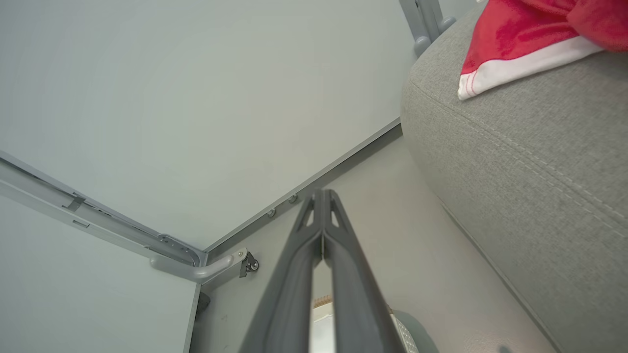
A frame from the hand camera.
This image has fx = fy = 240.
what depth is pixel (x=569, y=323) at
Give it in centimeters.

About 18.3 cm.

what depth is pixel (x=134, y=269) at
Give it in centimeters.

About 64.1 cm.

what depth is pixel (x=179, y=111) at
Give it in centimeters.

About 57.3 cm.

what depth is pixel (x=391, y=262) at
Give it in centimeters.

About 53.3 cm.

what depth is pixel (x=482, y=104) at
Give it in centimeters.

About 22.4 cm.

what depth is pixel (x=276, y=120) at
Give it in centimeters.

About 63.1 cm.

